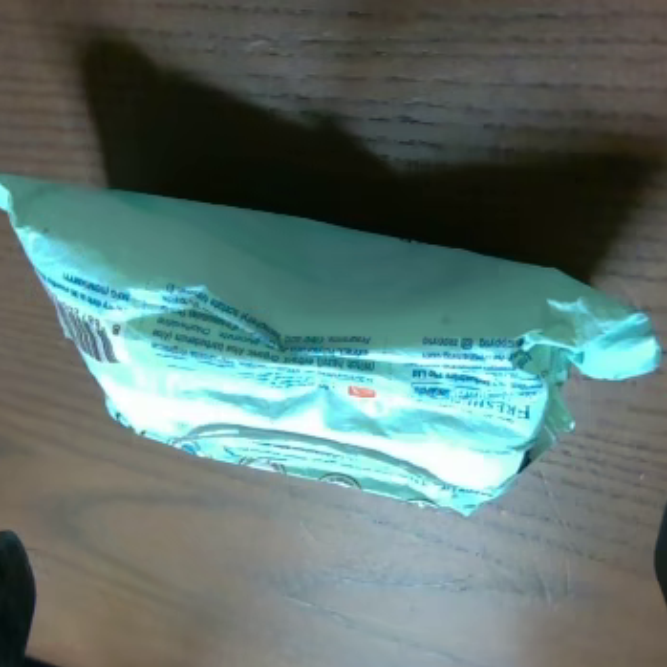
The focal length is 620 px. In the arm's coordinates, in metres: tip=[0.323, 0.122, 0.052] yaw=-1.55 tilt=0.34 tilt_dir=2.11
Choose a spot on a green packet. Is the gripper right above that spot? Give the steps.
Green packet: at (312, 350)
Where the gripper would land: (373, 433)
Error right in the image ≈ -0.011 m
Error up in the image ≈ 0.020 m
Image right, in the arm's axes = (cos(yaw), sin(yaw)) = (cos(-1.55), sin(-1.55)) = (0.021, -1.000)
Image up, in the arm's axes = (-sin(yaw), cos(yaw)) = (1.000, 0.021)
Move = error right · image right + error up · image up = -0.011 · (0.021, -1.000) + 0.020 · (1.000, 0.021) = (0.020, 0.011) m
Goal = tip + move = (0.323, 0.122) + (0.020, 0.011) = (0.343, 0.133) m
Length of the move = √(0.020² + 0.011²) = 0.023 m
Lined up (within 0.02 m)? 0.023 ≥ 0.02, so no
